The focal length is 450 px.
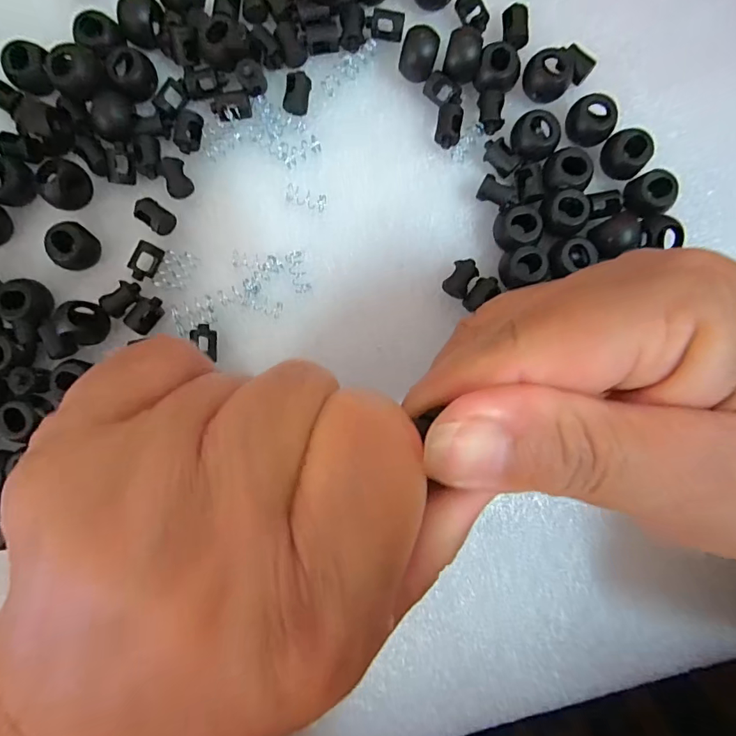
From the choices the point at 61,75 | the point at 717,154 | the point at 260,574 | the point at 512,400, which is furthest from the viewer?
the point at 717,154

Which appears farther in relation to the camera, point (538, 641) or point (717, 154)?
point (717, 154)

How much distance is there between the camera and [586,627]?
0.170 meters

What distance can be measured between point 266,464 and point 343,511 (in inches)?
0.61

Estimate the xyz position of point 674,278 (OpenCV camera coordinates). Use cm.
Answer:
(6.2, -1.8, 9.0)

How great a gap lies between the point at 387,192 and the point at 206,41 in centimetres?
8.7

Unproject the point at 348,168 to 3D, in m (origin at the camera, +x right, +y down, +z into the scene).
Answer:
(-0.008, -0.080, 0.179)

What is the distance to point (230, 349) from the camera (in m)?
0.175

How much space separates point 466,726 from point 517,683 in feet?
0.082

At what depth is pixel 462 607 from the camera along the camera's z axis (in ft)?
0.564

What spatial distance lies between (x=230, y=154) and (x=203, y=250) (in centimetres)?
4.0

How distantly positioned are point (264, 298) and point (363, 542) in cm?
12.0

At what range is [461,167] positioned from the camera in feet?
0.582

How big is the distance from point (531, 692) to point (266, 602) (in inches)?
6.10

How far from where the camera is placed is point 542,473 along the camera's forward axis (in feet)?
0.292

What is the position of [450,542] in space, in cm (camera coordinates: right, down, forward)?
(1.8, 3.9, 9.9)

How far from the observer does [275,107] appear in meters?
0.176

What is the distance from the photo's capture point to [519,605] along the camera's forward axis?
0.173m

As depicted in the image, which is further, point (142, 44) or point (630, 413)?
point (142, 44)

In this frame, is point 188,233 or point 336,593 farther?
point 188,233

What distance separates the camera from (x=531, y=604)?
0.173 meters

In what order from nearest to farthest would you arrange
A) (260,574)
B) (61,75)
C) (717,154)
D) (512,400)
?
(260,574) → (512,400) → (61,75) → (717,154)

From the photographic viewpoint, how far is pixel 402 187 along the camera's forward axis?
180 mm
